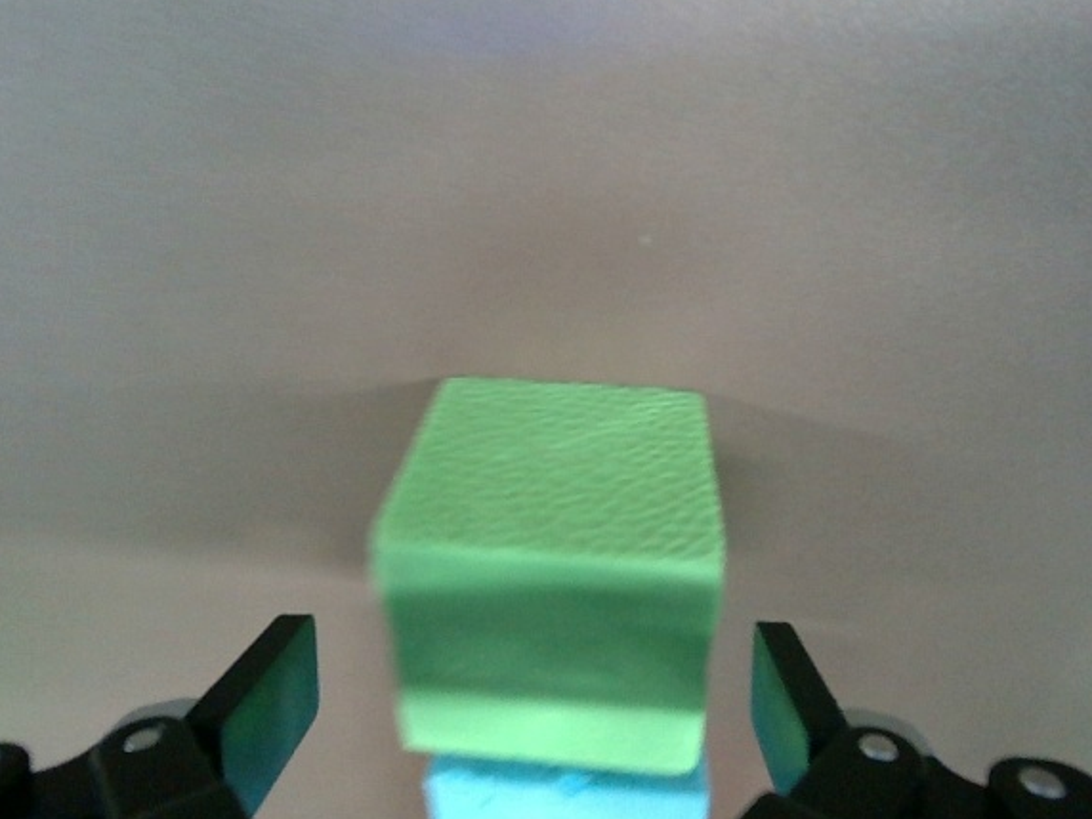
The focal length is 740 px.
Question: 0.02 m wide hole, the green block seen at (548, 533) pass or not
Answer: no

Question: Quick one: the light blue block seen at (562, 800) or the green block seen at (548, 533), which is farther out from the camera?
Answer: the light blue block

